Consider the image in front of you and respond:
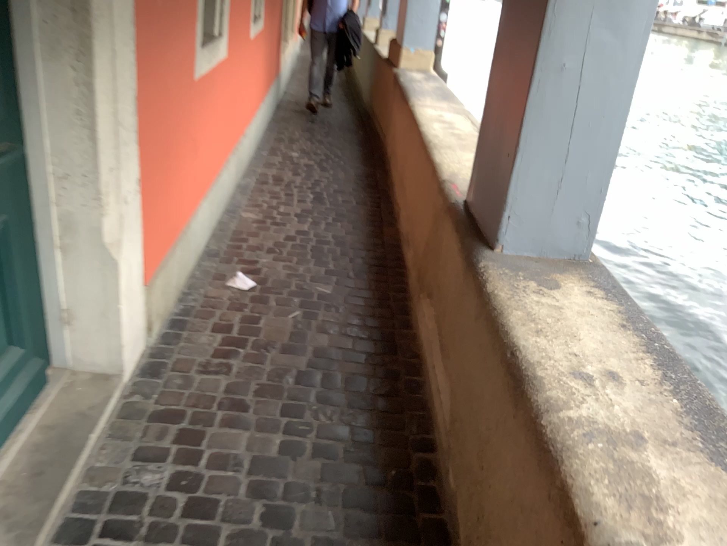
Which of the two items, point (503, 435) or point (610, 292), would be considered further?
point (610, 292)

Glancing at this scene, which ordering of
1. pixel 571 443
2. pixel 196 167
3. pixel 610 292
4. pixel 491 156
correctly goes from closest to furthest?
pixel 571 443
pixel 610 292
pixel 491 156
pixel 196 167

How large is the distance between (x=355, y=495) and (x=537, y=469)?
76cm

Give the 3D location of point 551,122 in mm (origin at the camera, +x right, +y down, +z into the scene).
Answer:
(546, -426, 1716)

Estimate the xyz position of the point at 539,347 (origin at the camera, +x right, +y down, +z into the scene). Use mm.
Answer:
(418, 169, 1396)

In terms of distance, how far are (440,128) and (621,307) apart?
2.05 meters

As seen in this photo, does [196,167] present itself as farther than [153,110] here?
Yes

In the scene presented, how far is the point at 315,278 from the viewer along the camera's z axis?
3.06 meters

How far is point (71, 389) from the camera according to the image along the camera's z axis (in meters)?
1.96

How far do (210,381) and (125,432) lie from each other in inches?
14.4

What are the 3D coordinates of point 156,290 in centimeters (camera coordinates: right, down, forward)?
(-75, 6, 227)

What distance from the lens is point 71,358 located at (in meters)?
2.05

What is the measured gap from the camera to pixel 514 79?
1.80 m

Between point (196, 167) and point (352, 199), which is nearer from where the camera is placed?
point (196, 167)

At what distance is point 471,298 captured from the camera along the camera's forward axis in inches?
72.3

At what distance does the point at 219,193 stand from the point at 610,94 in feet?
7.63

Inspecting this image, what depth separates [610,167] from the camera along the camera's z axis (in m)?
1.77

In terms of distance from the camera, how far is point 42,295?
186cm

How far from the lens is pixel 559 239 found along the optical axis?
1.86 m

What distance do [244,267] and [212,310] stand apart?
46cm

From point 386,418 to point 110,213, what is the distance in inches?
44.1

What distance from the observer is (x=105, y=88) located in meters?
1.69

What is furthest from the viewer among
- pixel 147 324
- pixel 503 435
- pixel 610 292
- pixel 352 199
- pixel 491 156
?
pixel 352 199
